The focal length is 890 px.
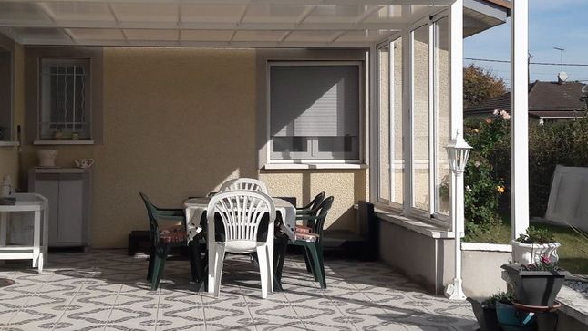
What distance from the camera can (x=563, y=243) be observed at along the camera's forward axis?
13.5 metres

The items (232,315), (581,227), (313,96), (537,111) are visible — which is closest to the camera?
(232,315)

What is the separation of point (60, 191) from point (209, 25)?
312 centimetres

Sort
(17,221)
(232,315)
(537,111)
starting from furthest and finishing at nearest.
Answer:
(537,111) → (17,221) → (232,315)

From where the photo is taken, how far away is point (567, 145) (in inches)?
645

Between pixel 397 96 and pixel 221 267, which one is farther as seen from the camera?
pixel 397 96

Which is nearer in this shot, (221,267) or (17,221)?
(221,267)

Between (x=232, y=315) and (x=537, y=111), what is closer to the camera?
(x=232, y=315)

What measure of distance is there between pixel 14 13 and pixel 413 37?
173 inches

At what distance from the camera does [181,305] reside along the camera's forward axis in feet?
26.0

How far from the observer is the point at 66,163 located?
11.9 m

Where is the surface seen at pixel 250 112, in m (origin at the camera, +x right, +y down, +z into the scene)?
(-0.60, -0.72, 12.11)

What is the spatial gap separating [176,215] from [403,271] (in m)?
2.57

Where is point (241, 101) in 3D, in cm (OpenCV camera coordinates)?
(-72, -87, 1211)

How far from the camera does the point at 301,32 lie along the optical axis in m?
10.8

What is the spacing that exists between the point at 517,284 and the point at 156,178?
7.14 metres

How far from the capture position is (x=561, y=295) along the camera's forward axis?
19.3 feet

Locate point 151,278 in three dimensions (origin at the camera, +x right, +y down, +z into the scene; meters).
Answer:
(-1.40, 1.11, 8.80)

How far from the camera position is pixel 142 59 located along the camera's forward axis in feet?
39.3

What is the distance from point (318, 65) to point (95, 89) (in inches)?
121

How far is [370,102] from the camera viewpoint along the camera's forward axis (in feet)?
39.2

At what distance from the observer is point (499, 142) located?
37.1 ft

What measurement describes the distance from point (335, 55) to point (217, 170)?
226 centimetres
